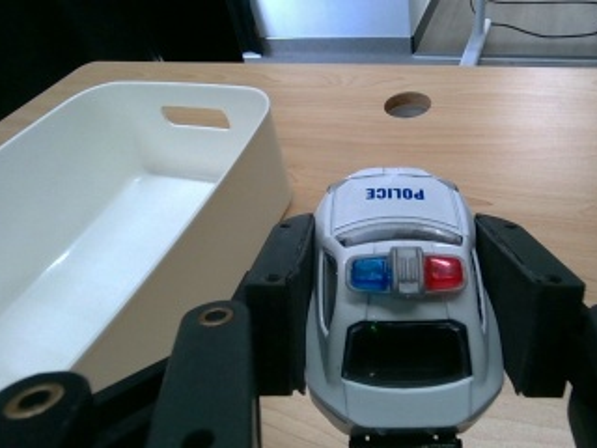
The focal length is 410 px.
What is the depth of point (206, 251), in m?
0.24
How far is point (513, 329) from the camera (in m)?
0.08
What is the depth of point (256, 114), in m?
0.32
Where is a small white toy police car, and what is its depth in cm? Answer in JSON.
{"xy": [405, 359], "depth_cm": 7.8}
